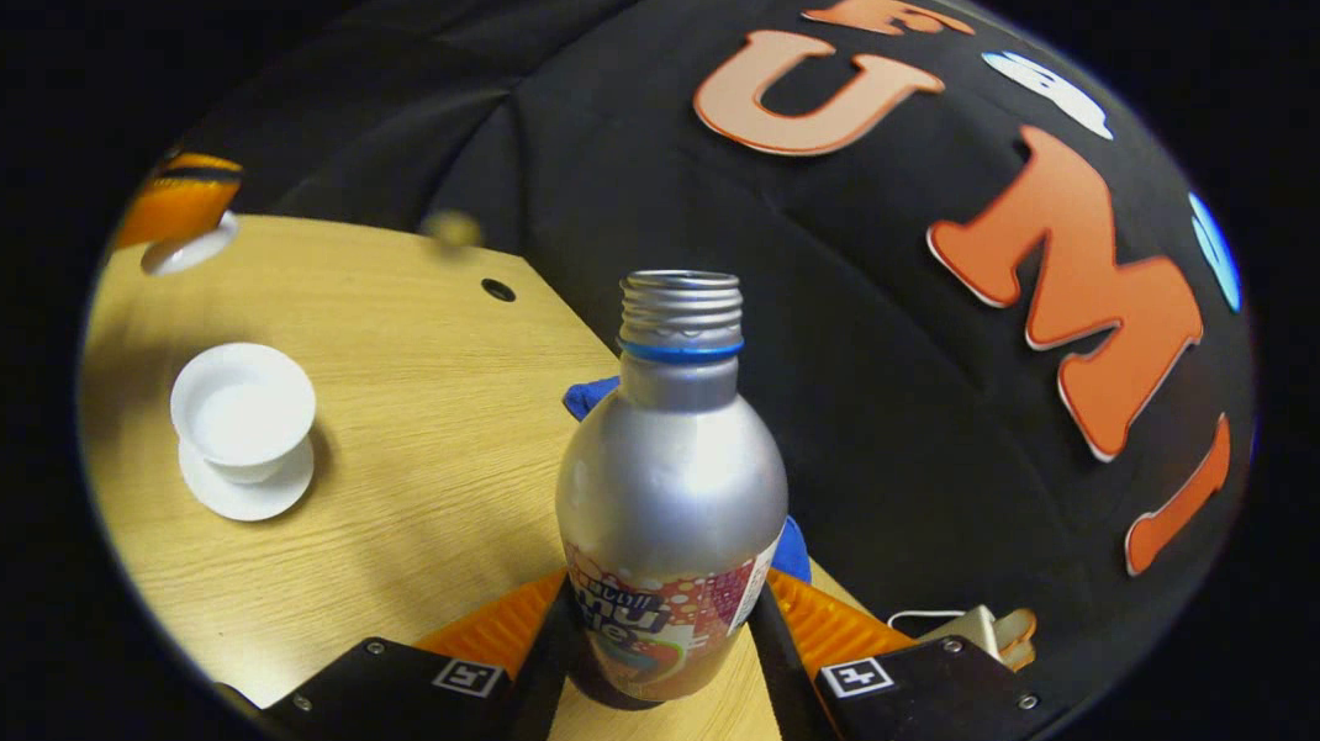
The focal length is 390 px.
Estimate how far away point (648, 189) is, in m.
0.41
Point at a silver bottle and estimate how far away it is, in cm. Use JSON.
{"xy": [671, 470], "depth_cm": 7.9}
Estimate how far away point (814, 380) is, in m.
0.35
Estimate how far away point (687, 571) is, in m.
0.08
